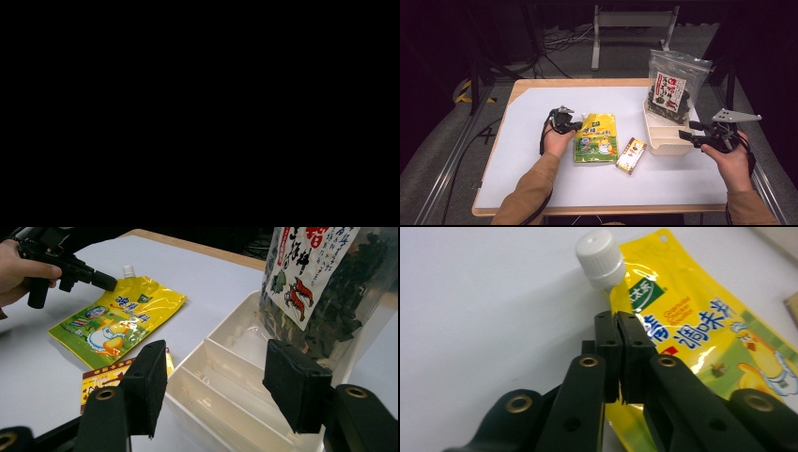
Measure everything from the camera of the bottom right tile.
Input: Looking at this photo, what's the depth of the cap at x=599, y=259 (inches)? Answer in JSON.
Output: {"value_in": 4.0}
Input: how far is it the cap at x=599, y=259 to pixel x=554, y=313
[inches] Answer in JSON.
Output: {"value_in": 2.2}
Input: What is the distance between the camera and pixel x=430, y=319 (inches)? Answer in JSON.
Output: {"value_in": 4.9}
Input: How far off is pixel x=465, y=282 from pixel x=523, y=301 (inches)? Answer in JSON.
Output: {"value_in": 1.6}
